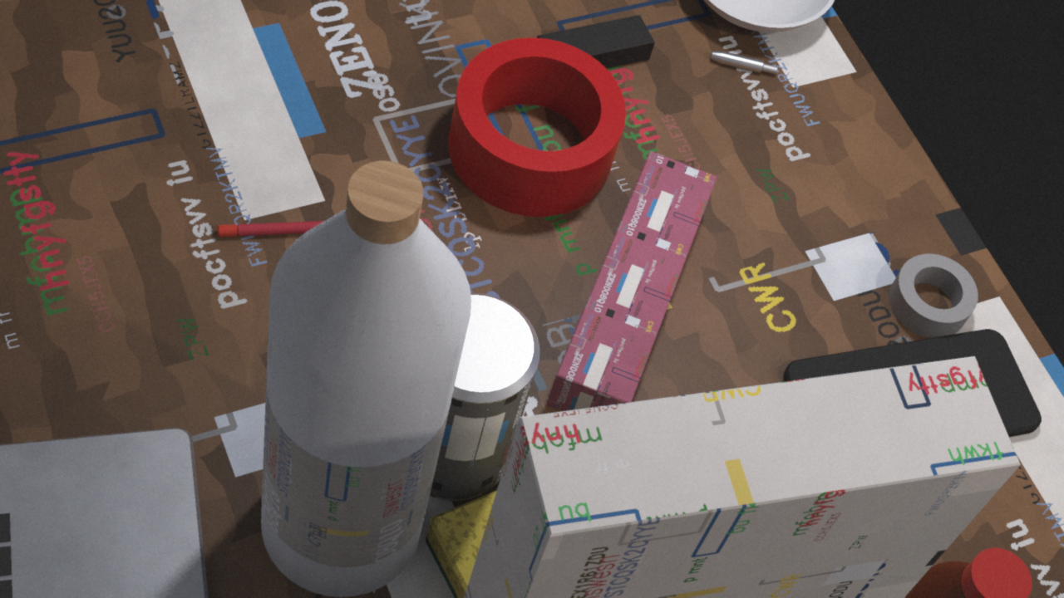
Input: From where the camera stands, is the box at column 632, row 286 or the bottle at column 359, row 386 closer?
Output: the bottle
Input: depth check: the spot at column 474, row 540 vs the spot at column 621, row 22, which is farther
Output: the spot at column 621, row 22
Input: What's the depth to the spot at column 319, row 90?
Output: approximately 107.7cm
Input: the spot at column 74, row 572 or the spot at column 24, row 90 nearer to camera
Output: the spot at column 74, row 572
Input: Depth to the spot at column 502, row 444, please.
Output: approximately 88.9cm
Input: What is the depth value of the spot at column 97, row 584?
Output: approximately 86.3cm
